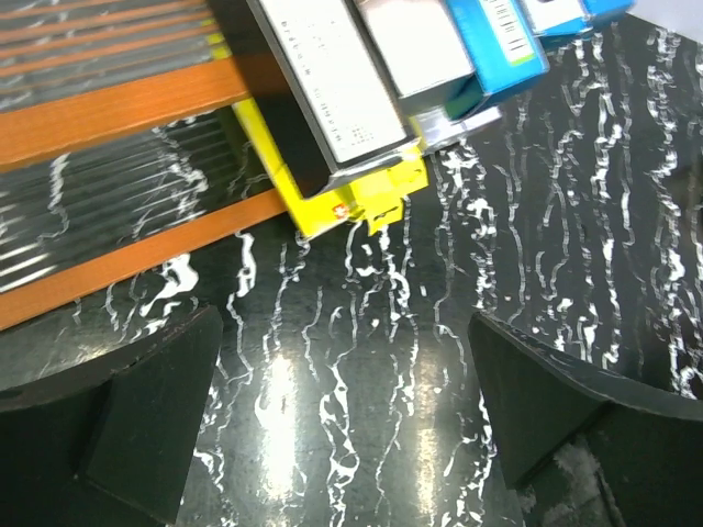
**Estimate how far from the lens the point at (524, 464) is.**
10.4 cm from the camera.

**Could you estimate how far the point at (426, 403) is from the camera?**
40.2 cm or so.

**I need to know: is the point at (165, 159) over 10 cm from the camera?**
Yes

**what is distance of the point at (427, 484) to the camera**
That's 39.2 cm.

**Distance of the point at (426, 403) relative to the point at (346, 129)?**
About 29.7 cm.

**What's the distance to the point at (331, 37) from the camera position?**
It's 18.7 cm away.

